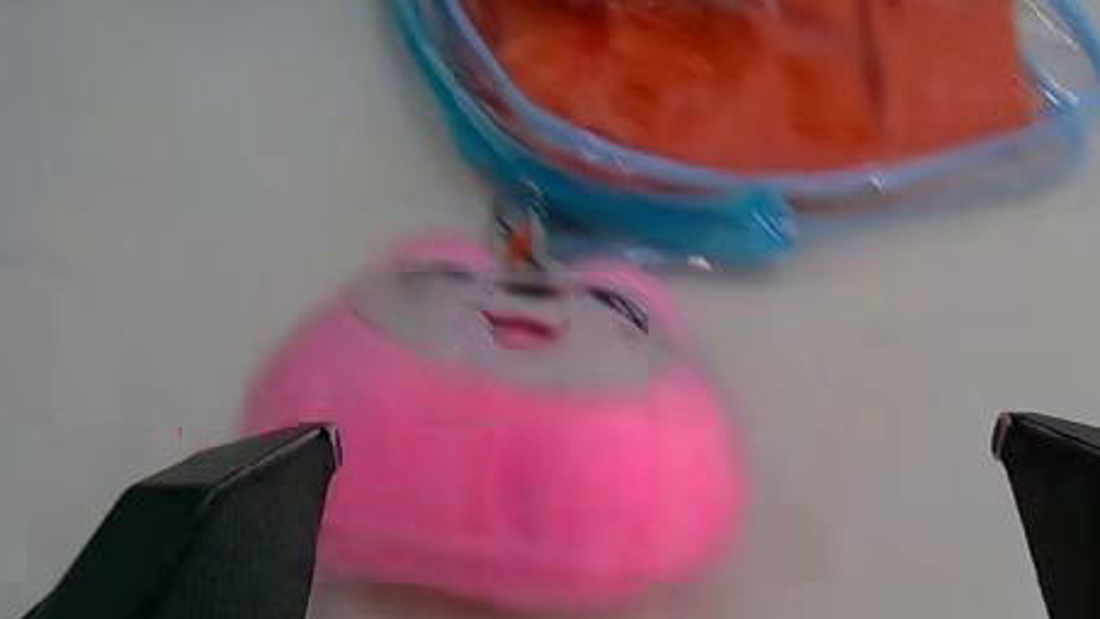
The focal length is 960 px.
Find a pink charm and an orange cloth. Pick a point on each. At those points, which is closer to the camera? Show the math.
Pink charm: pixel (542, 462), depth: about 16.4 cm
Orange cloth: pixel (887, 49), depth: about 28.8 cm
Depths: 16.4 < 28.8
Closer to the camera: pink charm
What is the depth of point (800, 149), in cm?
26.4
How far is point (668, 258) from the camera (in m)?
0.26
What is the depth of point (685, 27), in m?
0.28
